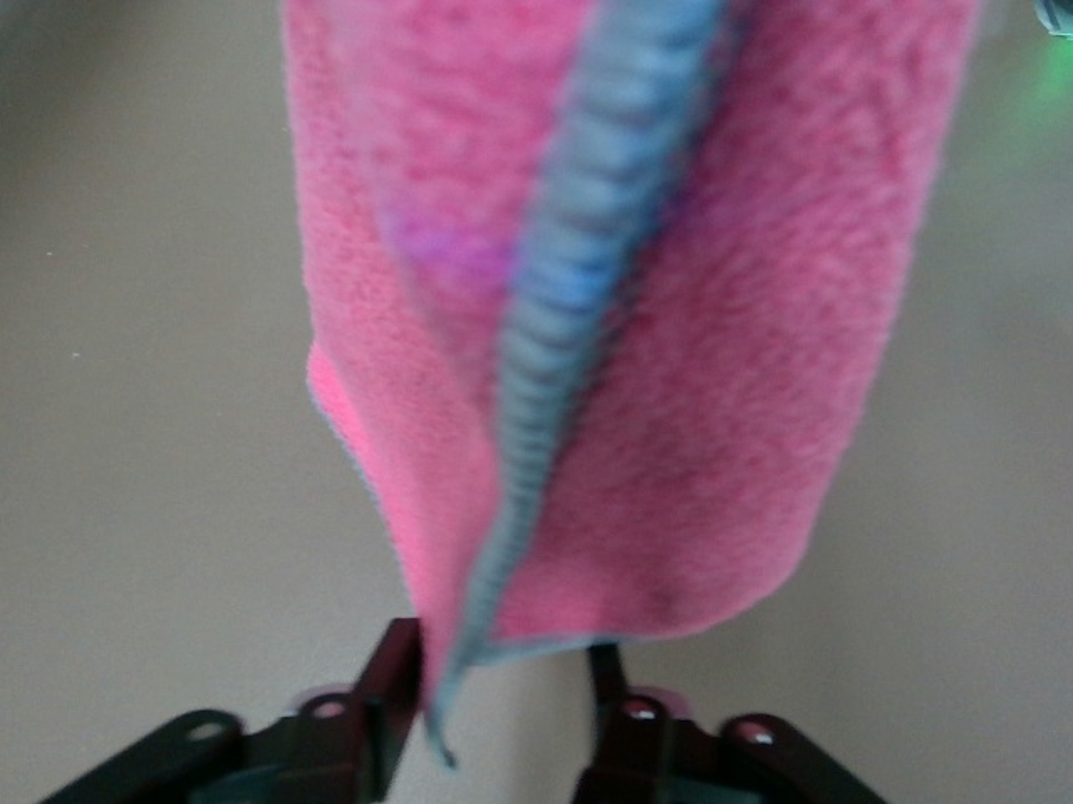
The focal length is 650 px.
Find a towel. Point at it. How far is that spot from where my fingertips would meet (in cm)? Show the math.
Where the fingertips would meet: pixel (500, 654), depth ≈ 16.4 cm
Towel: pixel (691, 414), depth ≈ 11.4 cm
Ahead = object depth - fingertip depth = 11.4 - 16.4 = -5.0 cm
Right of the fingertips ≈ 3.7 cm
Down from the fingertips ≈ -6.1 cm
Total distance = √(ahead² + right² + down²) = √((-5.0)² + 3.7² + (-6.1)²) = 8.7 cm
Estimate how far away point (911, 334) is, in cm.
42.9
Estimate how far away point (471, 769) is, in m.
0.31
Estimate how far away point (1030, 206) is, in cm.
48.0
